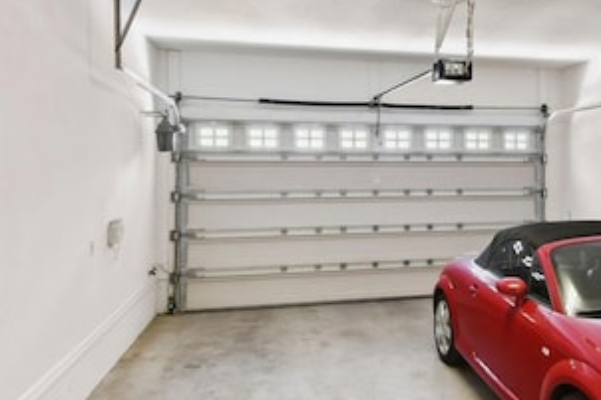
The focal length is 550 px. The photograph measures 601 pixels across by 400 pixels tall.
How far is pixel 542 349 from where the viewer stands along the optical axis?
8.51 feet

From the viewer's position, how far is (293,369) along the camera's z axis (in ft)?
14.8

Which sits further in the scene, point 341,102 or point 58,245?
point 341,102

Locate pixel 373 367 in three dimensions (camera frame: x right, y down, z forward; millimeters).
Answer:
(611, 1326, 4421)

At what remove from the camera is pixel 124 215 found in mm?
5043

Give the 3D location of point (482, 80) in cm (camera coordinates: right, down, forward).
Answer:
(235, -154, 667)

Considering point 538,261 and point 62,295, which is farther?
point 62,295

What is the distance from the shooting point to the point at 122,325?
16.6 ft

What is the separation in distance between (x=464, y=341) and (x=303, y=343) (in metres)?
1.78

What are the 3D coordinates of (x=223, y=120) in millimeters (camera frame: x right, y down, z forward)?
(-803, -918, 6510)

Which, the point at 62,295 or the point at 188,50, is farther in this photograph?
the point at 188,50

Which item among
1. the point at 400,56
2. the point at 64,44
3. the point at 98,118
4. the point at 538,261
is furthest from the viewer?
the point at 400,56

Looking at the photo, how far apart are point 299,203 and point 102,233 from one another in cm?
263

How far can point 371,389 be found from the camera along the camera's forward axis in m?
3.98

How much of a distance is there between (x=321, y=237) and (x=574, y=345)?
443 cm

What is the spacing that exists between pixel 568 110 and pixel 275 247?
12.9 ft

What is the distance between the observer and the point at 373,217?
6720 millimetres

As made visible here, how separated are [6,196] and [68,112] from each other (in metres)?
0.90

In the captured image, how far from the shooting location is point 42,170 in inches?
133

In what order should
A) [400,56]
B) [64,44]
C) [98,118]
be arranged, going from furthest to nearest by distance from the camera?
[400,56], [98,118], [64,44]

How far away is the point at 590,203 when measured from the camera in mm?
6117

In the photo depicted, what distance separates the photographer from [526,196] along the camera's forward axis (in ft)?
22.2

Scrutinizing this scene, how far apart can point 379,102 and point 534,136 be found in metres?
2.15
